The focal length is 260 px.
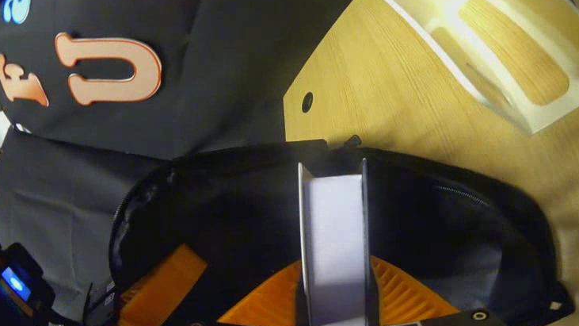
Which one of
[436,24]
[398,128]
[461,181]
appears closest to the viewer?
[461,181]

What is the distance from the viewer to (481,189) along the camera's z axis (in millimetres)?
170

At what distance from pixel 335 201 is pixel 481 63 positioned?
0.235 metres

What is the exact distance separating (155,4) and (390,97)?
48.0 centimetres

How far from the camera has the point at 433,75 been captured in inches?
10.63

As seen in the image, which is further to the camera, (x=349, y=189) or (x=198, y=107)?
(x=198, y=107)

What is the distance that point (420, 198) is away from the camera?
216 mm

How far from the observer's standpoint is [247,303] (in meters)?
0.099

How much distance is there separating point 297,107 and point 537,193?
59.5 centimetres

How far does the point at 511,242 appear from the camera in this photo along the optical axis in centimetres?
13.7

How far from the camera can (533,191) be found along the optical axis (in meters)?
0.150

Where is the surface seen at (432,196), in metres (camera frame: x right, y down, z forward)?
(0.131, 0.037, 0.209)

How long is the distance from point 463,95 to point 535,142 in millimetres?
107

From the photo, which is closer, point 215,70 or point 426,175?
point 426,175

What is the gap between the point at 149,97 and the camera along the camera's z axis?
618 millimetres

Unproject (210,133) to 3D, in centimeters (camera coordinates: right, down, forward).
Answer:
(-28.5, -11.5, 87.6)

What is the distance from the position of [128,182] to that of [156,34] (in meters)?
0.622

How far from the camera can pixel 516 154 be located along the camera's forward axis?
0.171m

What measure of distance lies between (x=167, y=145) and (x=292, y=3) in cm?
71.5

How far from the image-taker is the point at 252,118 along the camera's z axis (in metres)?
0.846

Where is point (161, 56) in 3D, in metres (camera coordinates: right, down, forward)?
(-0.304, -0.269, 0.490)

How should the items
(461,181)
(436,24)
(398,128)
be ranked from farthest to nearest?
(398,128) → (436,24) → (461,181)

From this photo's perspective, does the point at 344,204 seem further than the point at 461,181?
No
